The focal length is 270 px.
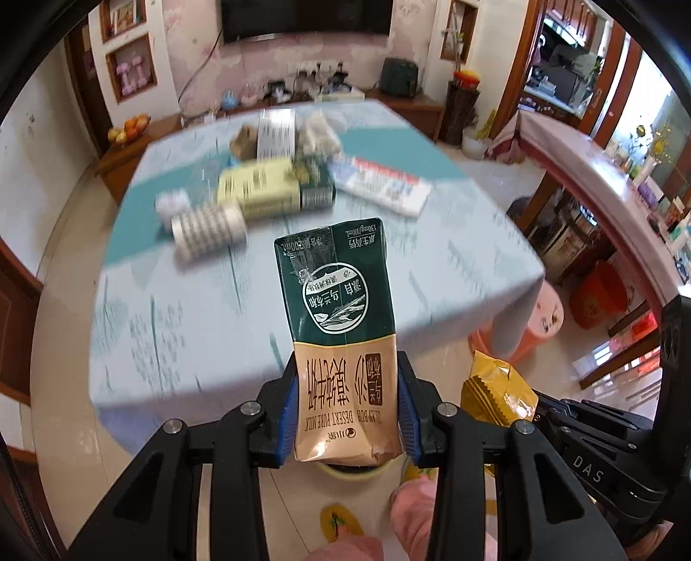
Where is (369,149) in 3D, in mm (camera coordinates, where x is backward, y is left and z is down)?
(-454, -48, -272)

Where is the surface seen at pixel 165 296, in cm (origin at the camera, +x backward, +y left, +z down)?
(-27.1, 21.6, 0.5)

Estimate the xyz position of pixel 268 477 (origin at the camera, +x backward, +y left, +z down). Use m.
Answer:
(-0.679, 0.242, 0.593)

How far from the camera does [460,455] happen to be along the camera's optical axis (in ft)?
0.183

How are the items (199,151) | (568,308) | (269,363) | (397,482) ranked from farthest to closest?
(568,308) > (397,482) > (199,151) > (269,363)

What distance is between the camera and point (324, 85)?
4.192 feet

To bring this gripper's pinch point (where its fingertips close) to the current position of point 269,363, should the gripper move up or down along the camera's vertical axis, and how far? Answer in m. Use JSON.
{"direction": "down", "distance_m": 0.033}

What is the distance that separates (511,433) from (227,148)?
59.0cm

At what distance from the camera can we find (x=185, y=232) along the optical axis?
26.3cm

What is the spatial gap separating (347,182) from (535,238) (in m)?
1.286

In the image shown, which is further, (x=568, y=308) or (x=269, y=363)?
(x=568, y=308)

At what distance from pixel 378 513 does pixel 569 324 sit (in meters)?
1.262

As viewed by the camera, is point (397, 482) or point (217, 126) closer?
point (217, 126)

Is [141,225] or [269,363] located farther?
[141,225]

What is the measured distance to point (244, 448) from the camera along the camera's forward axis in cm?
6.1

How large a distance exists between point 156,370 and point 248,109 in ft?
5.293

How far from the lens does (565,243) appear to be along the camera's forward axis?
969mm

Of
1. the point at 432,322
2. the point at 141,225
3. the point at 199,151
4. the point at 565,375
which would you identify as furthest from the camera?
the point at 565,375

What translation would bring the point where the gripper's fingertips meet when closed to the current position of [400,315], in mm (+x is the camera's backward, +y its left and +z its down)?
(-145, -59, -10)

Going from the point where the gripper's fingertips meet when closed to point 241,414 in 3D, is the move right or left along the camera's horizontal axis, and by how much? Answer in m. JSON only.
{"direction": "left", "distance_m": 0.033}

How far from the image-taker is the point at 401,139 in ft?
1.610

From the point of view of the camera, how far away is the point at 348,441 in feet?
0.303

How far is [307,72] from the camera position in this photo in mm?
1290

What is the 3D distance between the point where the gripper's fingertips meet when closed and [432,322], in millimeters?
180

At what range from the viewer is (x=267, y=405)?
0.081m

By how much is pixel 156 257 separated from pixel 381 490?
869mm

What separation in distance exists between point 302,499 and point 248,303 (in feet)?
2.451
